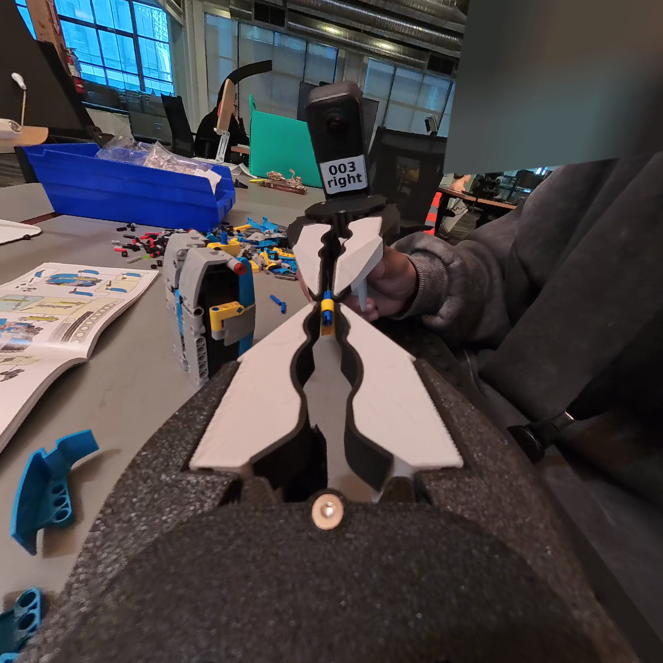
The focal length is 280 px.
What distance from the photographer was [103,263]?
38.0cm

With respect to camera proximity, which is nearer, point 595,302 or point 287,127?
point 595,302

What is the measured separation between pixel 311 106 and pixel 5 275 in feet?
1.272

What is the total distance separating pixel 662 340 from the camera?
184mm

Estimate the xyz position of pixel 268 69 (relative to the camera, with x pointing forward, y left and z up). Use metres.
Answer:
(1.395, 0.316, 1.315)

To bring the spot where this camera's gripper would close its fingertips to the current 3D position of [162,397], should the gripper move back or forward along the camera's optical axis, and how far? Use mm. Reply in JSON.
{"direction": "forward", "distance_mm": 67}

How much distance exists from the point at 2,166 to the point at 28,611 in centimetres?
510.9

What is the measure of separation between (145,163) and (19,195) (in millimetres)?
262

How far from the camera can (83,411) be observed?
198 mm

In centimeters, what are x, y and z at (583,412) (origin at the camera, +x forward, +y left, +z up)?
(24.2, -21.9, -7.1)

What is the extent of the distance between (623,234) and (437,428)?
0.253m

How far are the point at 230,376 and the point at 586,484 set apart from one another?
0.295 m

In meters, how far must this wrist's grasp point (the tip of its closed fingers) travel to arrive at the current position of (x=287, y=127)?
1.457

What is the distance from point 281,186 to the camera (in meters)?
1.174

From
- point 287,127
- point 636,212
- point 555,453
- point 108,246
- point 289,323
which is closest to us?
point 289,323

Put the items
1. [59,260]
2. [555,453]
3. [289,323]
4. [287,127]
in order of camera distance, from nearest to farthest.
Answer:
[289,323] < [555,453] < [59,260] < [287,127]

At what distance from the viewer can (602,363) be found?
0.723ft

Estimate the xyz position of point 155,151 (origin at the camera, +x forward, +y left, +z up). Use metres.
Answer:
(0.540, 0.341, 0.349)

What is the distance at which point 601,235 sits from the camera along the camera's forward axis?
0.220 m

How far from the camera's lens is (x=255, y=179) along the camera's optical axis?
4.241ft

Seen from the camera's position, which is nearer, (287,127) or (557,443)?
(557,443)

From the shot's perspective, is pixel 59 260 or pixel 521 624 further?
pixel 59 260

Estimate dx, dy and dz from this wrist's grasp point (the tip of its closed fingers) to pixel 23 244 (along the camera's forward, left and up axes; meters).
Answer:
(0.233, 0.427, 0.106)

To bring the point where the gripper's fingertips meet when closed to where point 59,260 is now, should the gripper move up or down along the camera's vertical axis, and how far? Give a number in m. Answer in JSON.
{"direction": "up", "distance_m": 0.080}

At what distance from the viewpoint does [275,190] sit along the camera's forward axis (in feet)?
3.711

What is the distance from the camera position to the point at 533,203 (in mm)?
305
